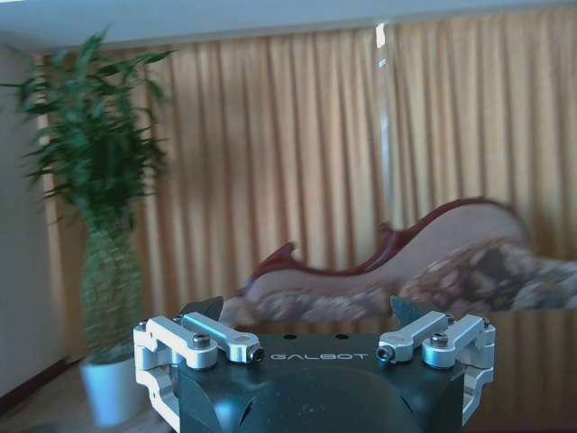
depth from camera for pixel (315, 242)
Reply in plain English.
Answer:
Pixel (315, 242) sits about 2.61 m away.
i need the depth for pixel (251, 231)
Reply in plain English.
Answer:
Roughly 2.65 m from the viewpoint.
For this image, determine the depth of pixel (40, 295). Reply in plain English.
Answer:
2.49 m.
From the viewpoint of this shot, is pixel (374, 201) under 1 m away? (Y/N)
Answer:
N
